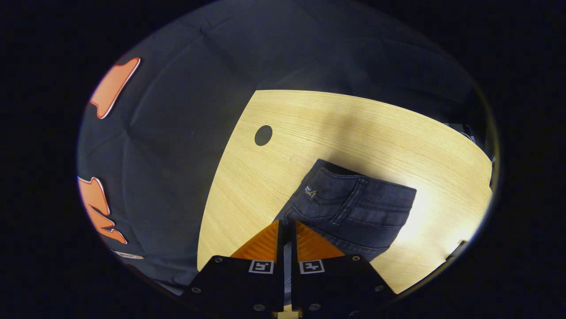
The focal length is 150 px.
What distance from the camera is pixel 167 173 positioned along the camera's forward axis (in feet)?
0.874

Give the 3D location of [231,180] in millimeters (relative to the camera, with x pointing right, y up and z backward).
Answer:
(-140, -51, -358)

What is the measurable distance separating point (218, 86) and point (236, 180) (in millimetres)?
283

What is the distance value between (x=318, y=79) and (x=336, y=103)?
0.330 metres

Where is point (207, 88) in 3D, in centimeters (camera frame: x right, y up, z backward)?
(-18.5, 20.4, -25.9)

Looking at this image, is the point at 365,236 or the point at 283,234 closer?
the point at 283,234

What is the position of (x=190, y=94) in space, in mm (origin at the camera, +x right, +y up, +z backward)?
(-214, 178, -233)

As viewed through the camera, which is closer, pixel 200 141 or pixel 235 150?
pixel 200 141

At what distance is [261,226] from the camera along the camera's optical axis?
0.879 ft

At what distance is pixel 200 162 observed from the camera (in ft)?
1.126

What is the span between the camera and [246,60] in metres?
0.284

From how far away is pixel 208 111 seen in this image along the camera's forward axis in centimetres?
29.4

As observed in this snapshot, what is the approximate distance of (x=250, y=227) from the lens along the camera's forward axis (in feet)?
0.936

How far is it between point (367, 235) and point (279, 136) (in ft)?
0.856

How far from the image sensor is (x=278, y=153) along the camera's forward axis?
28.8cm

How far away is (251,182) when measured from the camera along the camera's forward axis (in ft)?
1.030

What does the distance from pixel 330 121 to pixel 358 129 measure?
56mm

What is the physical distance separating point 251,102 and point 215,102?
13.1cm

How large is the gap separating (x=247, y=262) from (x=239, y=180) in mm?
291

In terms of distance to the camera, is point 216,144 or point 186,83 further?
point 216,144

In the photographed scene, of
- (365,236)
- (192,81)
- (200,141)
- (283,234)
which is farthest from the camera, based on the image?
(200,141)

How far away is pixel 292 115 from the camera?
0.955 ft

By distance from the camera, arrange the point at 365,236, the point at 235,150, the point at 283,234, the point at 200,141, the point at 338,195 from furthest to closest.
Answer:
1. the point at 235,150
2. the point at 200,141
3. the point at 338,195
4. the point at 365,236
5. the point at 283,234
